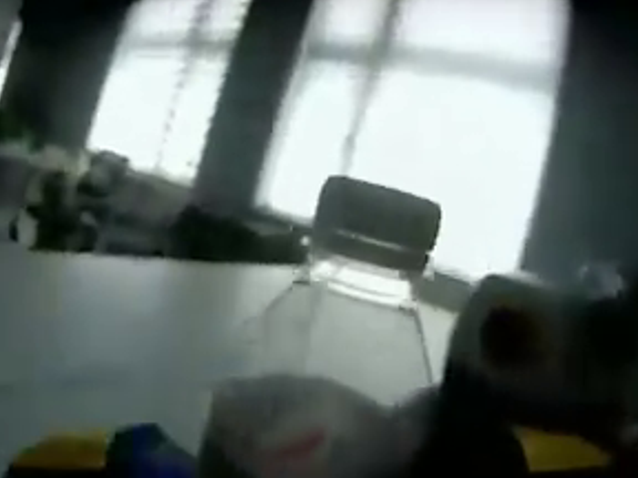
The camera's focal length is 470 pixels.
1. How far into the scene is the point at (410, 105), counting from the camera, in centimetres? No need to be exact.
261
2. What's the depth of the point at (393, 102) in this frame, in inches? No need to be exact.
105
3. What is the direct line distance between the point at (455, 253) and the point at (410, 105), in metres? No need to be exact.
0.89
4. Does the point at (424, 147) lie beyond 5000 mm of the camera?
No.
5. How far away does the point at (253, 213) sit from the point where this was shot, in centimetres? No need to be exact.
307
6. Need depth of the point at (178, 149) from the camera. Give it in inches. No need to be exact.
139
